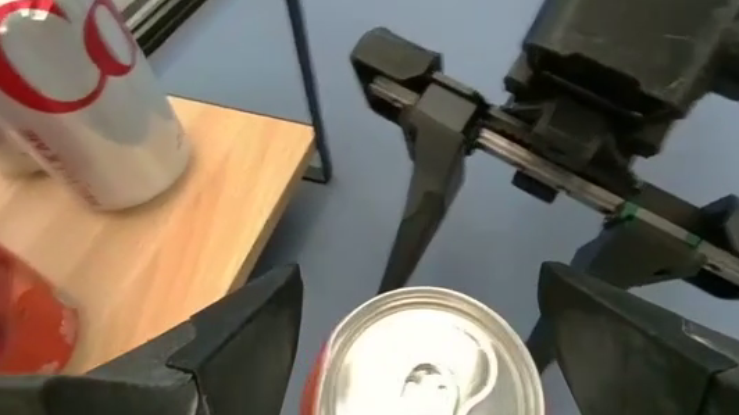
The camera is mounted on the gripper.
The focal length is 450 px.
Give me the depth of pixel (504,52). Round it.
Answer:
Around 38 cm.
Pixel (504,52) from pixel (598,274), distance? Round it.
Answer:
Around 27 cm.
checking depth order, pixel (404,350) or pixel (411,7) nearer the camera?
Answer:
Pixel (404,350).
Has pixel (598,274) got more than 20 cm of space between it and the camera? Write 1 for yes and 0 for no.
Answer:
0
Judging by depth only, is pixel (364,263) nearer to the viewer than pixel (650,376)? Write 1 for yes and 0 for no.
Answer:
0
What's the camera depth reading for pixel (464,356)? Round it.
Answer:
Around 11 cm.
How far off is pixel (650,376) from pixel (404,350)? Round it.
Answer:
Around 6 cm.
